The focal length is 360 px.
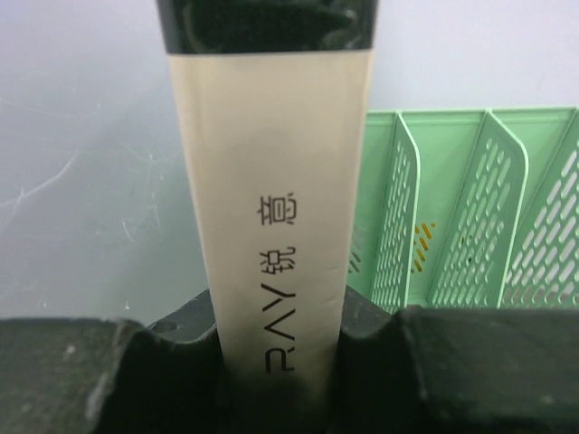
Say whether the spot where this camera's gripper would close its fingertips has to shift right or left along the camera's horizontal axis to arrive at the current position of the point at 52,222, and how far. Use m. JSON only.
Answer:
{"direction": "left", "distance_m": 0.146}

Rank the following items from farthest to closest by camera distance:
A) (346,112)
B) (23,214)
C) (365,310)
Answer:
(23,214), (365,310), (346,112)

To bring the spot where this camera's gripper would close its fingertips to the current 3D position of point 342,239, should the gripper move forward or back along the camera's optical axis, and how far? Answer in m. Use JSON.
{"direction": "back", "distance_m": 0.090}

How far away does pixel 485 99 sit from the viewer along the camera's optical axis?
1.309 ft

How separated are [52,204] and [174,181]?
0.394 ft

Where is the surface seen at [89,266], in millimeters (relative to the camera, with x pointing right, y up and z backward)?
(-146, -34, -255)

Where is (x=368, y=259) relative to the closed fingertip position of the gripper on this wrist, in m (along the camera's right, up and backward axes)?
(0.093, -0.029, -0.258)

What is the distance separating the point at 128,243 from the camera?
11.37 inches

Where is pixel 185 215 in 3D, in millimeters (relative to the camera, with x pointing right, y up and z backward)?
(-105, 3, -357)

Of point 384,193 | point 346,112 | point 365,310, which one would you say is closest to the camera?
point 346,112

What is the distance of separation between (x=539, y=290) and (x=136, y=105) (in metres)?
0.420

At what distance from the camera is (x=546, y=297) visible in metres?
0.359

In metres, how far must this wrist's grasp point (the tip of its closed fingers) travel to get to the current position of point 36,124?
0.165

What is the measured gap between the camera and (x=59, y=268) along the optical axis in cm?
23.2

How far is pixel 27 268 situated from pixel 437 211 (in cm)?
34.7

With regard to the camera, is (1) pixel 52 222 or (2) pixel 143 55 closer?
(1) pixel 52 222

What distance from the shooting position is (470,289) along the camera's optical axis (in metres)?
0.371

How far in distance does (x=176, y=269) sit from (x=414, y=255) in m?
0.262

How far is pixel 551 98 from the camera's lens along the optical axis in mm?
379

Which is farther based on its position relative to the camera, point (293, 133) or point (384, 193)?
point (384, 193)

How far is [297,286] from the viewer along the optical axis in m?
0.062

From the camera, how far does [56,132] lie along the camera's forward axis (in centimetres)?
21.1

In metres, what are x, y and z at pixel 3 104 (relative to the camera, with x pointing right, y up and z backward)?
(-0.148, 0.059, -0.181)

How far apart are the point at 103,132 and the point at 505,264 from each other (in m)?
0.350

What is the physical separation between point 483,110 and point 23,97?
330mm

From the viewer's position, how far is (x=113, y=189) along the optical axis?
10.32 inches

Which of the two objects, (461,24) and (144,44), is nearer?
(144,44)
